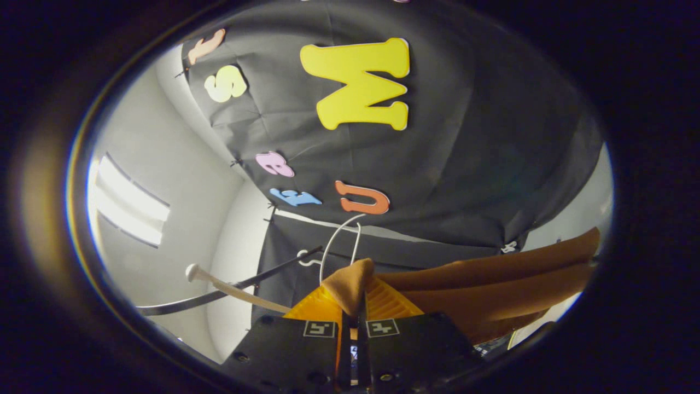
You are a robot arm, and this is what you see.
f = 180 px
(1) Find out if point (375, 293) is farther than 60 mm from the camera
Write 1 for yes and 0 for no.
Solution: 1
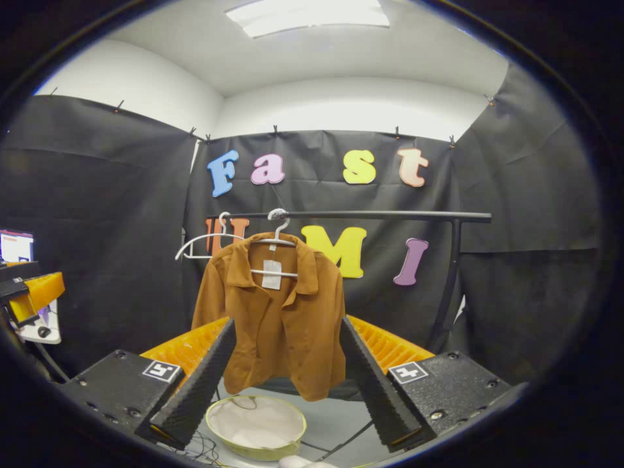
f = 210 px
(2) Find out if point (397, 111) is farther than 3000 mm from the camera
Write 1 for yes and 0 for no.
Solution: 0
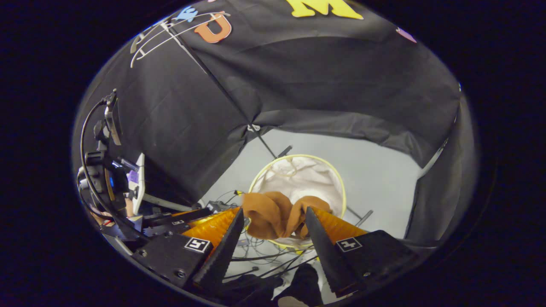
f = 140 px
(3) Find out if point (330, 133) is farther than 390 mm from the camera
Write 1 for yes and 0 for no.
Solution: 1
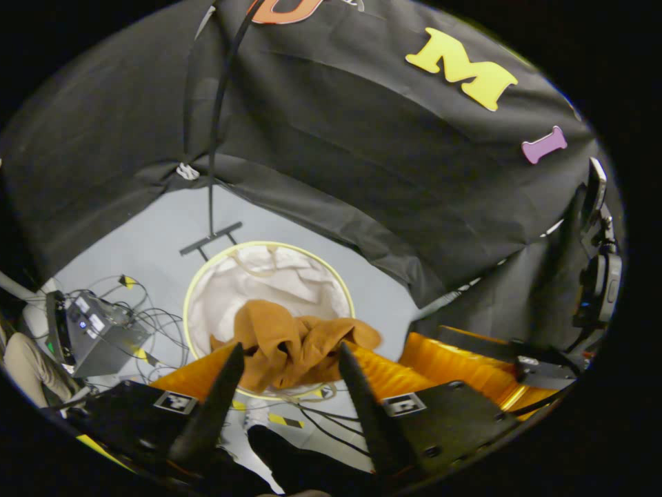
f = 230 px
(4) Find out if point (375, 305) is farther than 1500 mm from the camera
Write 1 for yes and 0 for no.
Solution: 0
